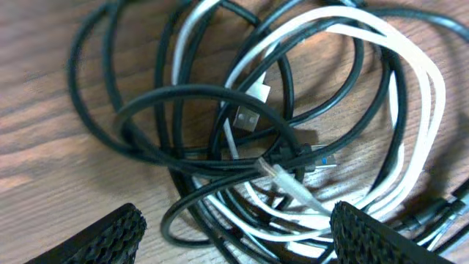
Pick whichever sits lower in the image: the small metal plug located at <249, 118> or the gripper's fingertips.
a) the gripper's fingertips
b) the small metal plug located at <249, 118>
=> a
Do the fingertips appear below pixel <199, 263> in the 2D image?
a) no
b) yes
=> a
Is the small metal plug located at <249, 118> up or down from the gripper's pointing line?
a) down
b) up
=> b
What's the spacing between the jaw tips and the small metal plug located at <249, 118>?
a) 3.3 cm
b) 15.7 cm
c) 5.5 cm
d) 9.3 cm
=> c
